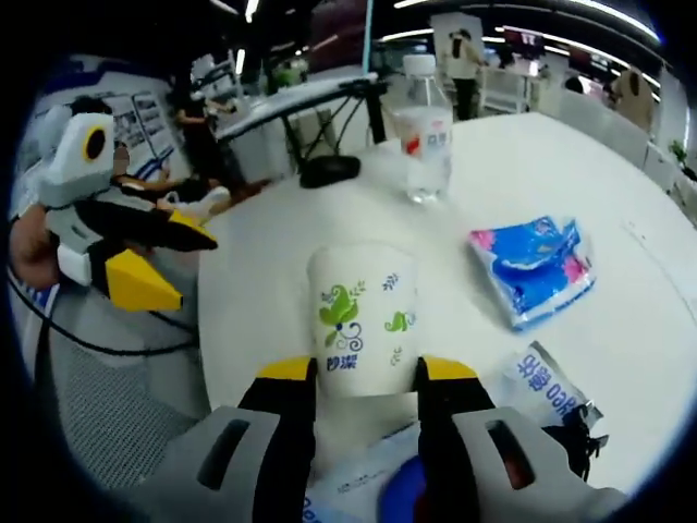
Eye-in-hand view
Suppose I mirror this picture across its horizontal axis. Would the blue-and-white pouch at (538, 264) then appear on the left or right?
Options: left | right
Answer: right
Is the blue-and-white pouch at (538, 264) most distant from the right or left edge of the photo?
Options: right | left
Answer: left
